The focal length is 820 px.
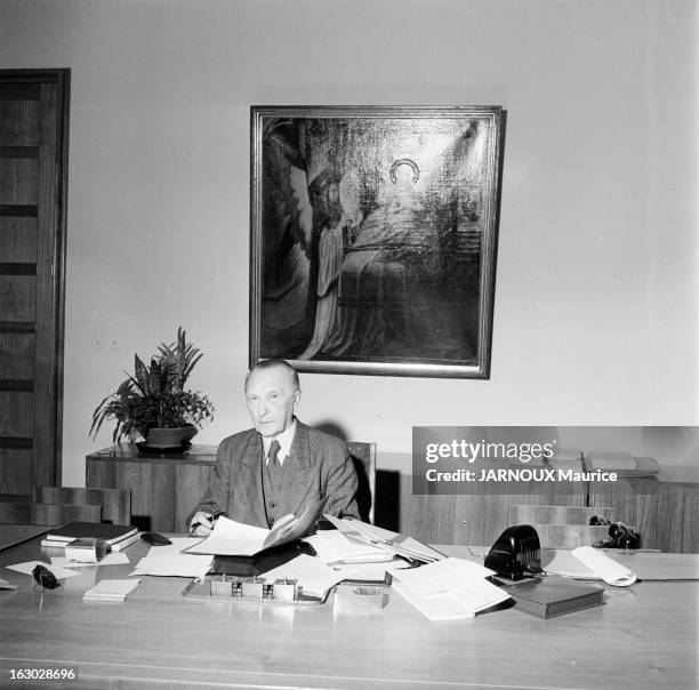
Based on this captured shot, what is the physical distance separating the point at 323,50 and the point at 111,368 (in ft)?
6.64

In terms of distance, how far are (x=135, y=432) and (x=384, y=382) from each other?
137 centimetres

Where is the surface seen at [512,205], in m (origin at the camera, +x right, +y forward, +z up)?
(0.83, 4.15, 0.71)

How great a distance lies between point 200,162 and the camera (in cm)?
433

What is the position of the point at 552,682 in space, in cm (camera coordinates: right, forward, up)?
(41, 163, -67)

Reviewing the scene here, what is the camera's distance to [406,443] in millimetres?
4266

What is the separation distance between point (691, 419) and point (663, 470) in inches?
13.0

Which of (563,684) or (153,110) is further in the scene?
(153,110)

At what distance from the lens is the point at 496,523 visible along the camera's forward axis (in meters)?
3.91

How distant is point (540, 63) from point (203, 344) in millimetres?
2257

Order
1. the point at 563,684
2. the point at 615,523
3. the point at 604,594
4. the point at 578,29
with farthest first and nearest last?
the point at 578,29
the point at 615,523
the point at 604,594
the point at 563,684

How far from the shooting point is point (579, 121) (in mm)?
4102

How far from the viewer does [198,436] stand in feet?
14.5

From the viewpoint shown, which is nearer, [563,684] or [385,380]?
[563,684]

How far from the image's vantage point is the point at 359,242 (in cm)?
423

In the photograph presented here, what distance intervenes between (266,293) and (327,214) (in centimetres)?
52

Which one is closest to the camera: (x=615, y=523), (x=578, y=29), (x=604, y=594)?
(x=604, y=594)

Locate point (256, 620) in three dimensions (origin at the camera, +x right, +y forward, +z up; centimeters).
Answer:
(-22, 192, -65)

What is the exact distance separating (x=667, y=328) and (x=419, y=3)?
2067mm

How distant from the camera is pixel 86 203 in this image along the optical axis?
14.5ft

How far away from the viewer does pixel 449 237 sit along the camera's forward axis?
13.7ft

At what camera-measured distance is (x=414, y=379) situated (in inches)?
167
